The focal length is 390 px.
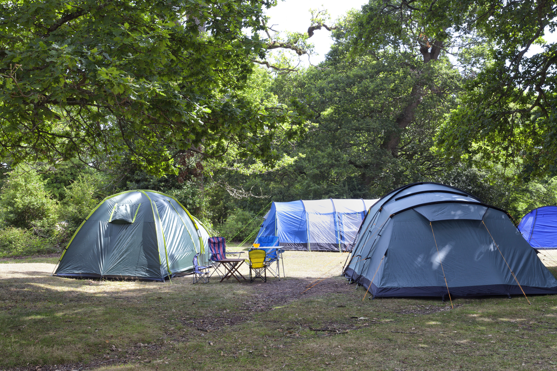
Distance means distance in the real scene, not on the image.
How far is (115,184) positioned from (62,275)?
849cm

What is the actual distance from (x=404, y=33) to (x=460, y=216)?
32.5 ft

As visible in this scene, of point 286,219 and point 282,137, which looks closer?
point 286,219

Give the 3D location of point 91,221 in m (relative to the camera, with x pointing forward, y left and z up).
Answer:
(9.25, 4.49, -0.85)

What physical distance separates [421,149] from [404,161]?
1444 millimetres

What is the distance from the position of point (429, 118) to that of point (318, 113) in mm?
6136

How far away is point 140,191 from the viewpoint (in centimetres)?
988

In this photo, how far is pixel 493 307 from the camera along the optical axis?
19.4ft

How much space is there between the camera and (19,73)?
14.6 feet

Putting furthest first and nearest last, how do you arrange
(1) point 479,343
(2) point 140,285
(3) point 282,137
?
1. (3) point 282,137
2. (2) point 140,285
3. (1) point 479,343

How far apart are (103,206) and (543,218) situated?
14557 mm

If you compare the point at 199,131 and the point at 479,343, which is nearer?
the point at 479,343

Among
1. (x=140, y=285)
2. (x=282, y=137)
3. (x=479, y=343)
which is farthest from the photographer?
(x=282, y=137)

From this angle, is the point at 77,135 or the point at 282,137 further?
the point at 282,137

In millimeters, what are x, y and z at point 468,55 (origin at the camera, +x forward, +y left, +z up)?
(20125, -9885, 6793)

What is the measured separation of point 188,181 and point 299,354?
13306mm

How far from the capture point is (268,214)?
16.3 metres

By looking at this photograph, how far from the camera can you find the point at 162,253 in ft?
30.0

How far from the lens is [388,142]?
877 inches

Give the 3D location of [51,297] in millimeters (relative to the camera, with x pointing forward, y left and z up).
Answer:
(6746, 3966, -1956)

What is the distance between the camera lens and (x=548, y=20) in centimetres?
819

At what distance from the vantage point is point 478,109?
8805 mm

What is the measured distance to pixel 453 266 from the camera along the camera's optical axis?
662 centimetres
